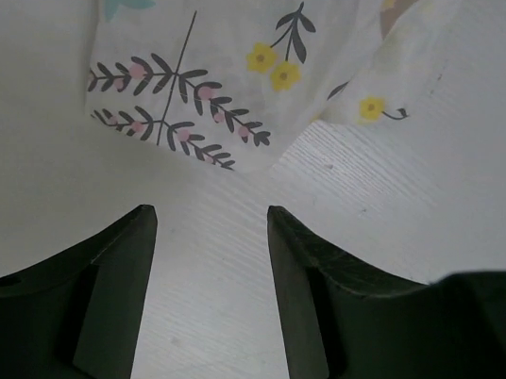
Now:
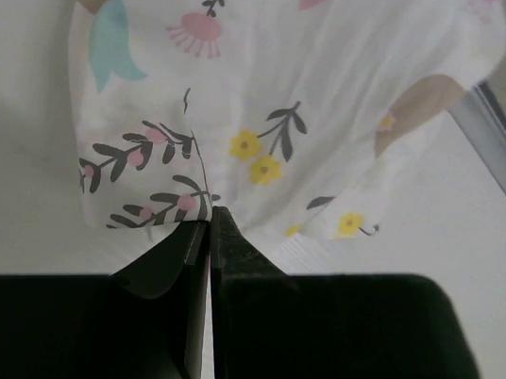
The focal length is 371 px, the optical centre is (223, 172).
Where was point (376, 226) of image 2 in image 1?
[401, 110]
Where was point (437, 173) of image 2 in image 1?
[485, 62]
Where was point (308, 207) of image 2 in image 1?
[328, 98]
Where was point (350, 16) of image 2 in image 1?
out of view
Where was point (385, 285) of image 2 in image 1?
on the gripper
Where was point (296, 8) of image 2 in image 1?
out of view
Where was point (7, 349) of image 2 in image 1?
on the gripper
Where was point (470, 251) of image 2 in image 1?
out of view
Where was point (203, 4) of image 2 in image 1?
out of view
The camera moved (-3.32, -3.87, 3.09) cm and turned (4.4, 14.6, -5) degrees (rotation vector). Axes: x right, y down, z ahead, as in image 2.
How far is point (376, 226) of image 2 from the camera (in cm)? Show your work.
In image 1: (401, 110)
Lens distortion: small
Corrected for the turn = (401, 110) rotated by (-4.4, -14.6, 5) degrees = (297, 153)
Parallax in x = 297 - 376 = -79 px
Pixels from centre = 297 - 223 = 74 px
Depth = (focal length × move right - pixels from centre × move ahead) / parallax = (371 × (-3.32) - 74 × 3.09) / (-79) = (-1231.72 - 228.66) / (-79) = -1460.38 / (-79) = 18.5 cm
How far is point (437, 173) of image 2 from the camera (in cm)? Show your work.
In image 1: (485, 62)
Lens distortion: small
Corrected for the turn = (485, 62) rotated by (-4.4, -14.6, 5) degrees = (366, 120)
Parallax in x = 366 - 437 = -71 px
Pixels from centre = 366 - 223 = 143 px
Depth = (focal length × move right - pixels from centre × move ahead) / parallax = (371 × (-3.32) - 143 × 3.09) / (-71) = (-1231.72 - 441.87) / (-71) = -1673.59 / (-71) = 23.6 cm
